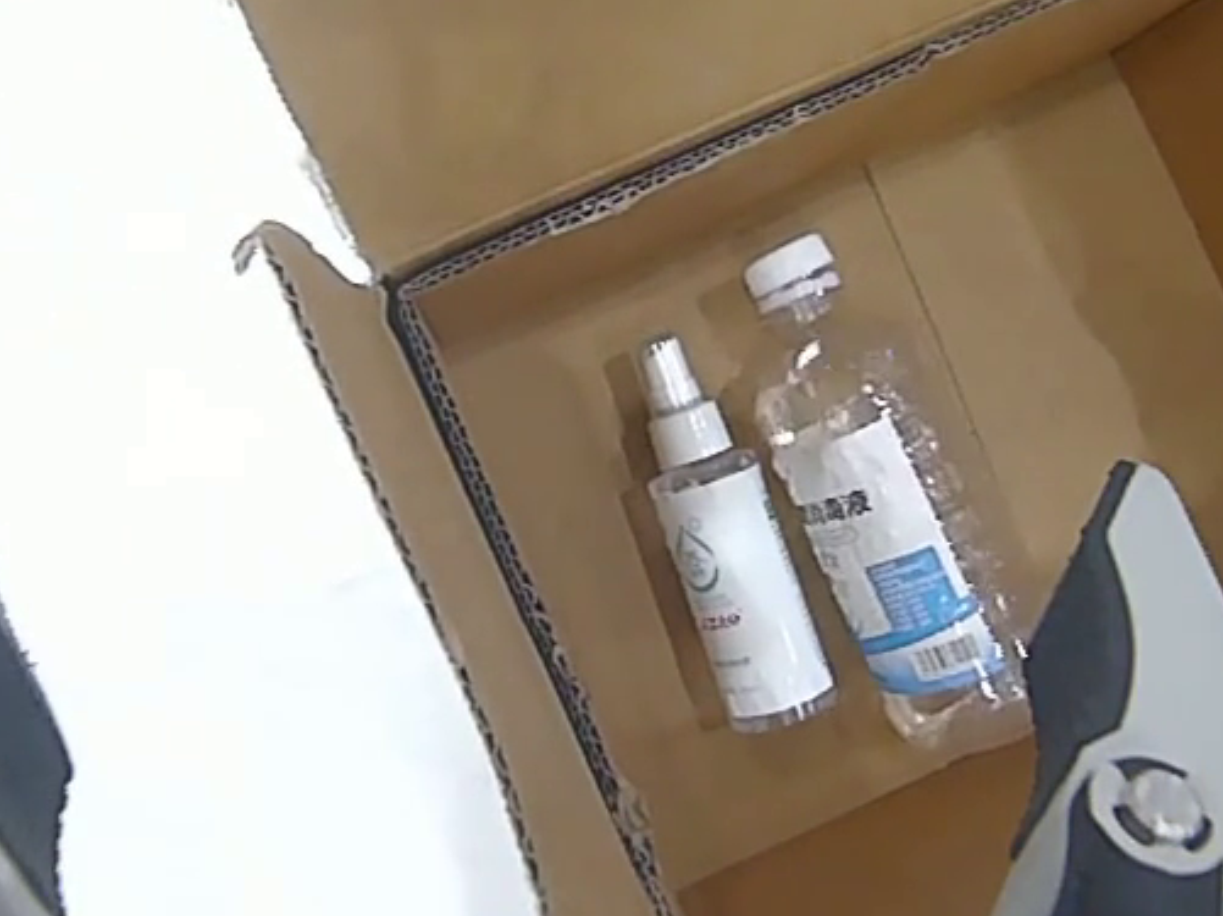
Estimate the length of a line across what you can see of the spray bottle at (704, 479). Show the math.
Physical span: about 14.0 cm
Edges: (656, 340), (787, 718)
Span in the image = sqrt((787 - 656)^2 + (718 - 340)^2) = 400 px
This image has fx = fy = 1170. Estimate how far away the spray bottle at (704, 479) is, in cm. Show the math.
Distance from the camera = focal length * physical span / span in the image = 1170 * 14.0 / 400 = 41.0 cm
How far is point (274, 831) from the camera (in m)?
0.43
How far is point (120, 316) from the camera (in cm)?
43.4
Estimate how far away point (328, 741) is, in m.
0.43
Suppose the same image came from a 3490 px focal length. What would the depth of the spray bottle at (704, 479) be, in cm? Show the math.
Distance from the camera = focal length * physical span / span in the image = 3490 * 14.0 / 400 = 122.2 cm
